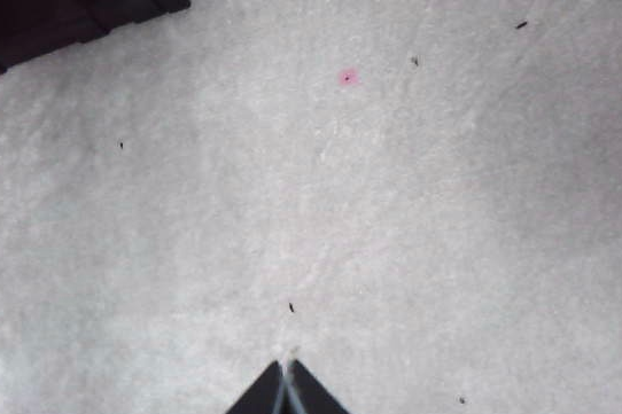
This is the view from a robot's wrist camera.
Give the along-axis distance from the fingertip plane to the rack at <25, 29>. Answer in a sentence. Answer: In the gripper's forward direction, the gap from the tips to the rack at <25, 29> measures 28.1 centimetres.
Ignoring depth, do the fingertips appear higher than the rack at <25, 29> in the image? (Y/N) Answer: N.
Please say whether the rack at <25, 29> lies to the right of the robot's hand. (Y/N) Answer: N
